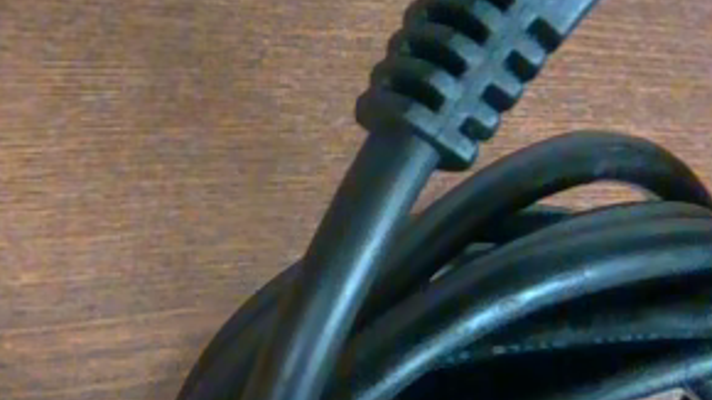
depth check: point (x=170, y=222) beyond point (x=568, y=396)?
yes
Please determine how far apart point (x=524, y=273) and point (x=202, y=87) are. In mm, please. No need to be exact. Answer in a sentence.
As the crow flies, point (x=524, y=273) to point (x=202, y=87) is 118 mm.
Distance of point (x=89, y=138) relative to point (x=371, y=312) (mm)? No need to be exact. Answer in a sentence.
The direct distance between point (x=371, y=312) and point (x=89, y=138) works out to 108 mm.
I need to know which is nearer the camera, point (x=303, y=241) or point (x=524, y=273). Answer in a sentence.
In the comparison between point (x=303, y=241) and point (x=524, y=273), the closer to the camera is point (x=524, y=273).
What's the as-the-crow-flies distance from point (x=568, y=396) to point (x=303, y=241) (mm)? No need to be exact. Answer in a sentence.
In the real scene, point (x=568, y=396) and point (x=303, y=241) are separated by 103 mm, point to point.
